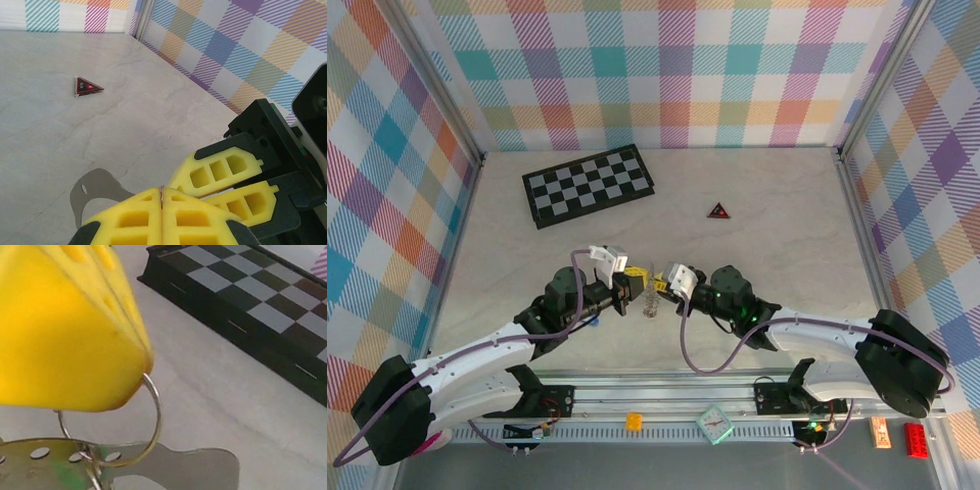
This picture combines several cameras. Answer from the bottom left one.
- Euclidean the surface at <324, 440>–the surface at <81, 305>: 37.3 centimeters
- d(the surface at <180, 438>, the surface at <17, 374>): 28.1 centimeters
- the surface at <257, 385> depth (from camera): 42.6 centimeters
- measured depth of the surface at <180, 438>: 34.0 centimeters
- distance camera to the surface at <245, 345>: 46.0 centimeters
